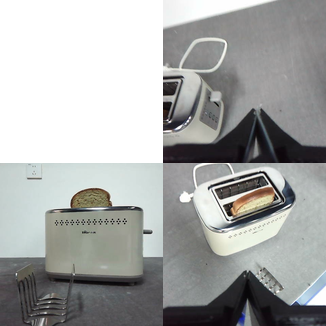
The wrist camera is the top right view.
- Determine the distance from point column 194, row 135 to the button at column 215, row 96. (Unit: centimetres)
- around 10.2 centimetres
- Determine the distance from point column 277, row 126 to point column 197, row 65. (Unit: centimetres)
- around 61.5 centimetres
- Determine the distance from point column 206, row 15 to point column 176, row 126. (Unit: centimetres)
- around 59.0 centimetres
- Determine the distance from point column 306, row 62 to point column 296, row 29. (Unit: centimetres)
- around 15.6 centimetres
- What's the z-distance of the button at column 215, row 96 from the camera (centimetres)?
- around 43.6 centimetres
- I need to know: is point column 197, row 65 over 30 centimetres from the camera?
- yes
